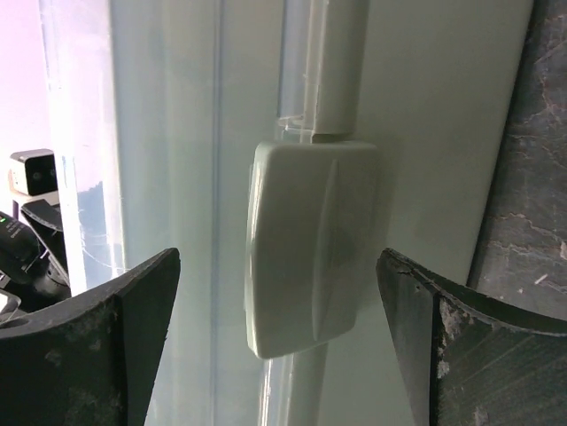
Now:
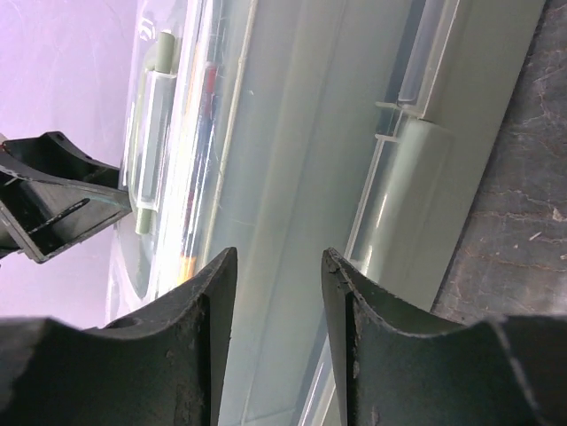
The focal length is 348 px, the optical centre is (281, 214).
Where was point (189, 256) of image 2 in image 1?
hidden
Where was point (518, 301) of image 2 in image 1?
hidden
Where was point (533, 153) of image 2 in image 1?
[536, 164]
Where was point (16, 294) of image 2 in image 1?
hidden
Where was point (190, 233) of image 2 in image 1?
moved
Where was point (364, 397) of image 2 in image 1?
on the gripper
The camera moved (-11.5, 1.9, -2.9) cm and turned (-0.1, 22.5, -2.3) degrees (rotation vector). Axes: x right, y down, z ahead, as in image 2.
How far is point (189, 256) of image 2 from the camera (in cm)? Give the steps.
Match in image 1: hidden, so can't triangulate
Depth ~ 17.1 cm
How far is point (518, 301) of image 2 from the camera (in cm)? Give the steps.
Match in image 1: hidden, so can't triangulate
Depth ~ 22.8 cm
